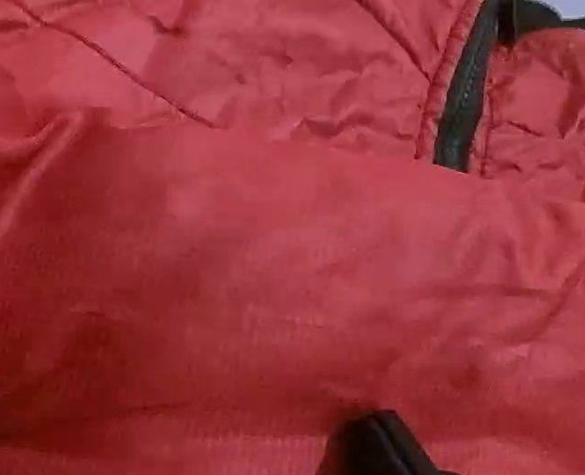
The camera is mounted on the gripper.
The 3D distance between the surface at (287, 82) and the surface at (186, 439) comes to 119 millimetres.
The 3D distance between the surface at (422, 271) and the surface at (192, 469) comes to 67 millimetres.
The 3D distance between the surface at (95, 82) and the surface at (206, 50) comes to 39 millimetres.
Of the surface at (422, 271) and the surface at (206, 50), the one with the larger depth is the surface at (206, 50).
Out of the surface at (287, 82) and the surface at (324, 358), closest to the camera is the surface at (324, 358).
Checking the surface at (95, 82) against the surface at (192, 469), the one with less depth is the surface at (192, 469).
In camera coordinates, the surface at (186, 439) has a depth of 97 millimetres.
